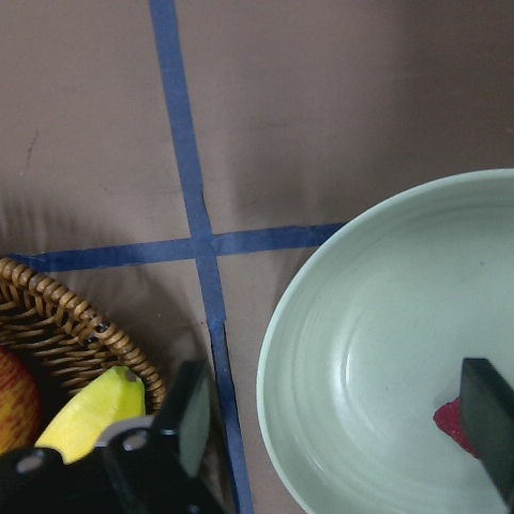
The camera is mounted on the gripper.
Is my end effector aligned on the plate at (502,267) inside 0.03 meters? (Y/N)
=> N
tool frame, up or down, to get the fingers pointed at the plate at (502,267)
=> up
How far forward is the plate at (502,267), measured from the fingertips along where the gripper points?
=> 6.2 centimeters
